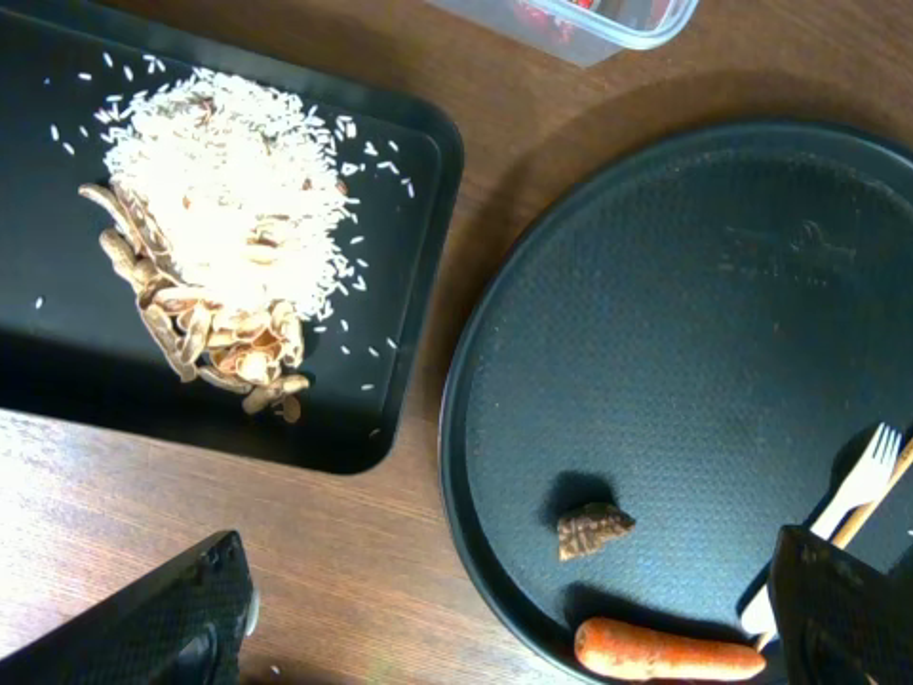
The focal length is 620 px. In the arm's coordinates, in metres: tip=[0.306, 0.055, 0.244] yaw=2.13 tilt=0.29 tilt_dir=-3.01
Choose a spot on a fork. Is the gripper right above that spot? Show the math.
Fork: at (866, 484)
Where the gripper would land: (458, 316)
Gap right in the picture ≈ 0.259 m
Gap up in the picture ≈ -0.112 m
Picture right, in the arm's axes = (cos(yaw), sin(yaw)) = (cos(2.13), sin(2.13)) = (-0.531, 0.848)
Picture up, in the arm's axes = (-sin(yaw), cos(yaw)) = (-0.848, -0.531)
Move = gap right × picture right + gap up × picture up = 0.259 × (-0.531, 0.848) + (-0.112) × (-0.848, -0.531) = (-0.043, 0.279) m
Target = tip + move = (0.306, 0.055) + (-0.043, 0.279) = (0.263, 0.334) m
Distance to move = √((-0.043)² + 0.279²) = 0.282 m
Lined up (within 0.02 m)? 0.282 ≥ 0.02, so no
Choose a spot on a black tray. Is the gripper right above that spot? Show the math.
Black tray: at (744, 305)
Where the gripper would land: (458, 316)
Gap right in the picture ≈ 0.167 m
Gap up in the picture ≈ 0.005 m
Picture right, in the arm's axes = (cos(yaw), sin(yaw)) = (cos(2.13), sin(2.13)) = (-0.531, 0.848)
Picture up, in the arm's axes = (-sin(yaw), cos(yaw)) = (-0.848, -0.531)
Move = gap right × picture right + gap up × picture up = 0.167 × (-0.531, 0.848) + 0.005 × (-0.848, -0.531) = (-0.093, 0.139) m
Target = tip + move = (0.306, 0.055) + (-0.093, 0.139) = (0.213, 0.194) m
Distance to move = √((-0.093)² + 0.139²) = 0.167 m
Lined up (within 0.02 m)? 0.167 ≥ 0.02, so no
